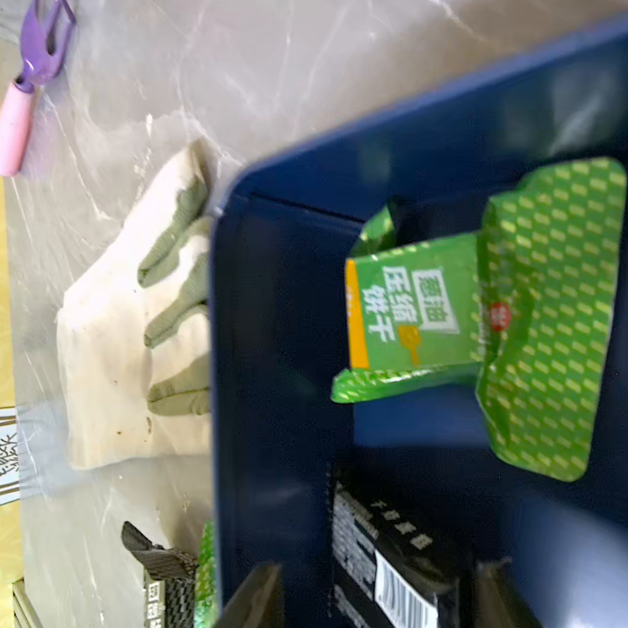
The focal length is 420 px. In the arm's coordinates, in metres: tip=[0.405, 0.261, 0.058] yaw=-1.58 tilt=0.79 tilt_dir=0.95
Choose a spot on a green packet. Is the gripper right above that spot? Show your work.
Green packet: pixel (528, 275)
Spot straight below the gripper: (402, 558)
Error right in the picture ≈ 0.023 m
Error up in the picture ≈ 0.067 m
Picture right, in the arm's axes = (cos(yaw), sin(yaw)) = (cos(-1.58), sin(-1.58)) = (-0.009, -1.000)
Picture up, in the arm's axes = (-sin(yaw), cos(yaw)) = (1.000, -0.009)
Move = error right × picture right + error up × picture up = 0.023 × (-0.009, -1.000) + 0.067 × (1.000, -0.009) = (0.067, -0.024) m
Goal = tip + move = (0.405, 0.261) + (0.067, -0.024) = (0.472, 0.237) m
Length of the move = √(0.067² + (-0.024)²) = 0.071 m
Lined up (within 0.02 m)? 0.071 ≥ 0.02, so no
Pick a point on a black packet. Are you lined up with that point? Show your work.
Black packet: pixel (403, 581)
Spot straight below the gripper: (402, 558)
Error right in the picture ≈ 0.002 m
Error up in the picture ≈ -0.004 m
Picture right, in the arm's axes = (cos(yaw), sin(yaw)) = (cos(-1.58), sin(-1.58)) = (-0.009, -1.000)
Picture up, in the arm's axes = (-sin(yaw), cos(yaw)) = (1.000, -0.009)
Move = error right × picture right + error up × picture up = 0.002 × (-0.009, -1.000) + (-0.004) × (1.000, -0.009) = (-0.004, -0.002) m
Goal = tip + move = (0.405, 0.261) + (-0.004, -0.002) = (0.401, 0.259) m
Length of the move = √((-0.004)² + (-0.002)²) = 0.004 m
Lined up (within 0.02 m)? 0.004 < 0.02, so yes
